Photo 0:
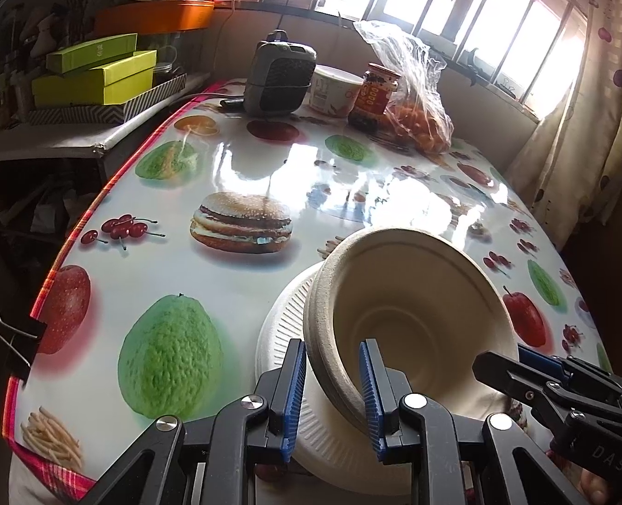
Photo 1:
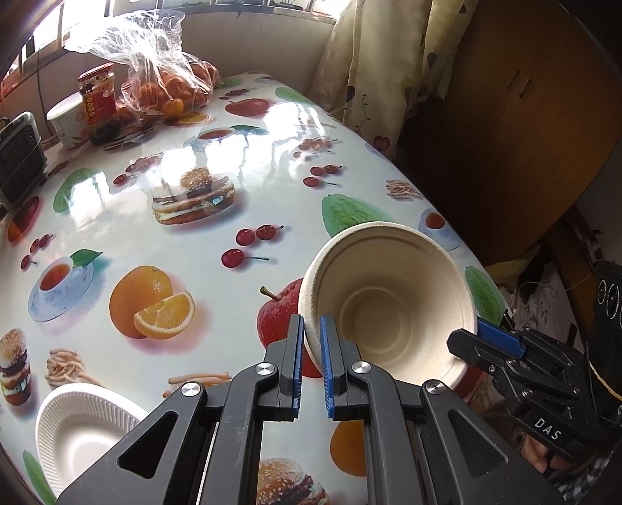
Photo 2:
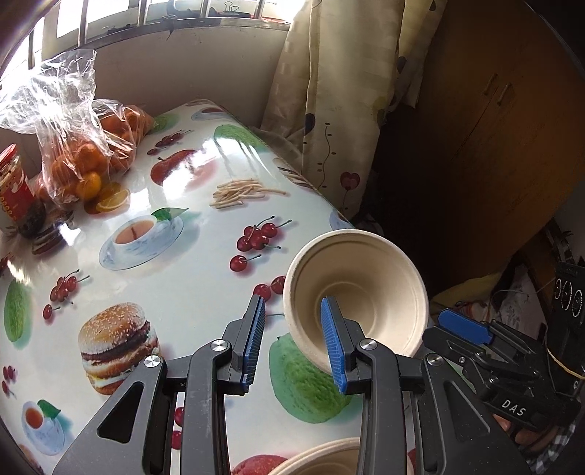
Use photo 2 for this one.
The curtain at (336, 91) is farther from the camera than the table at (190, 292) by 13.5 centimeters.
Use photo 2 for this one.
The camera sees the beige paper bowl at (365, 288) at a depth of 21.9 centimeters.
